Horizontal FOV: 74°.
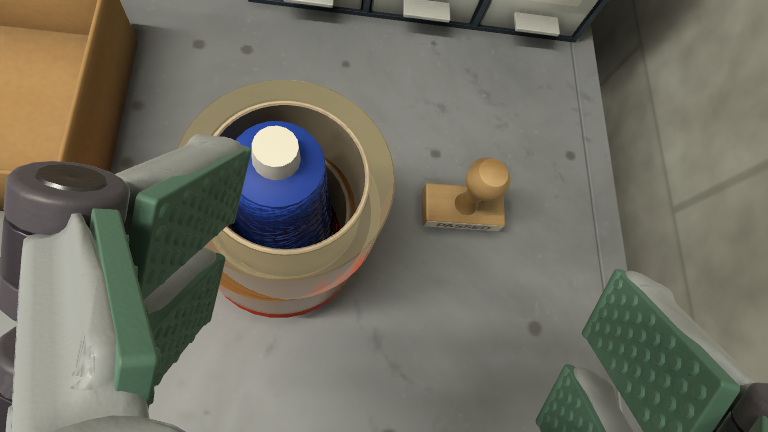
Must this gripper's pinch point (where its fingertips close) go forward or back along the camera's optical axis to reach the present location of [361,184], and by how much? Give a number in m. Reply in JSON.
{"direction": "forward", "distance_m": 0.140}

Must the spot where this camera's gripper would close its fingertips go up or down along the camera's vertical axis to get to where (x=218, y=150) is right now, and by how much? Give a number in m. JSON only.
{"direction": "up", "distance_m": 0.037}

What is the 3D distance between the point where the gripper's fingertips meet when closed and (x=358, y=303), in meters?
0.24

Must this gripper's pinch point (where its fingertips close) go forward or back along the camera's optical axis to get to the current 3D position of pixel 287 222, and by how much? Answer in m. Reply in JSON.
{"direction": "forward", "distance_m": 0.120}

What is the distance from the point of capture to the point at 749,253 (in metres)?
0.41

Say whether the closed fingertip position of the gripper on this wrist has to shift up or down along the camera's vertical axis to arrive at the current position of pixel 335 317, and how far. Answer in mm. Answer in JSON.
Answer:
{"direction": "down", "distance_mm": 49}

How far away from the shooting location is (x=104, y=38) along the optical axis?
1.121ft

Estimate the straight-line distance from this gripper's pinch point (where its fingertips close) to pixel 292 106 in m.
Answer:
0.16

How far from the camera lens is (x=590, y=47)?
1.577 feet

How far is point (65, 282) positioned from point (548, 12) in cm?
46.2

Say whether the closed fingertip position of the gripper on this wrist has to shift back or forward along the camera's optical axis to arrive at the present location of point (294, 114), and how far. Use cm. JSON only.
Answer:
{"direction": "forward", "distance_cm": 14.1}

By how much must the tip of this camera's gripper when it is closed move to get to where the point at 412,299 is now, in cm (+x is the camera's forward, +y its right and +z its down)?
(24.6, 1.6, 3.8)

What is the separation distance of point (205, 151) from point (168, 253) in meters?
0.03

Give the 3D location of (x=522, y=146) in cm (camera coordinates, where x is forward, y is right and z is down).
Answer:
(43.2, 11.7, -5.9)

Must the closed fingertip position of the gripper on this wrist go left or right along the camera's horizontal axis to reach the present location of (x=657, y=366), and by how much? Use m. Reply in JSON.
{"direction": "right", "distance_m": 0.050}

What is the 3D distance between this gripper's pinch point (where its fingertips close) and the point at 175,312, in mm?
53

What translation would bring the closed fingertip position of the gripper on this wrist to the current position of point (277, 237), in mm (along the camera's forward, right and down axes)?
(133, -59, -12)

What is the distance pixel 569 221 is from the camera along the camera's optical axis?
16.35 inches

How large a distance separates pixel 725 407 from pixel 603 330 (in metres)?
0.04

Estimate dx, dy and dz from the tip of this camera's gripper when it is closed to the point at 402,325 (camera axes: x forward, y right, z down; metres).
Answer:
(0.238, 0.008, 0.056)
